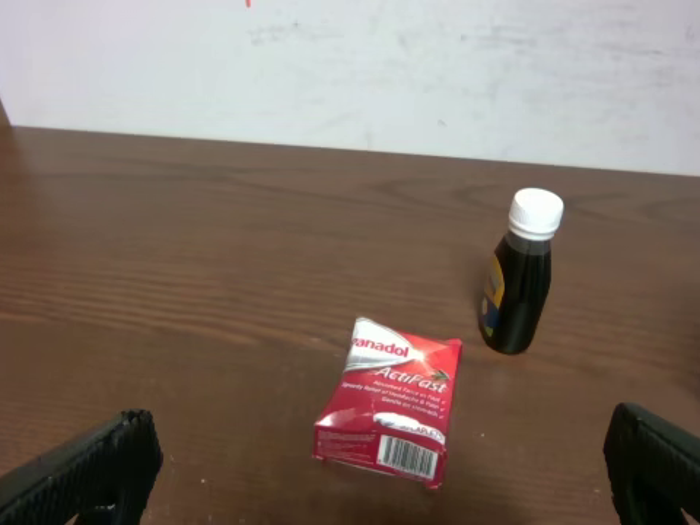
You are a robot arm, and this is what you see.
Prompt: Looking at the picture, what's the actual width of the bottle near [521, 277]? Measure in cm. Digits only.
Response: 3.7

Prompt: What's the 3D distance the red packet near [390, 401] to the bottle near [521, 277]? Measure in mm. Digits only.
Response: 111

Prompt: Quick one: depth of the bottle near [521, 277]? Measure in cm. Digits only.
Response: 28.9

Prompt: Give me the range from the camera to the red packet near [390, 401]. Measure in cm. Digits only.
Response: 24.9

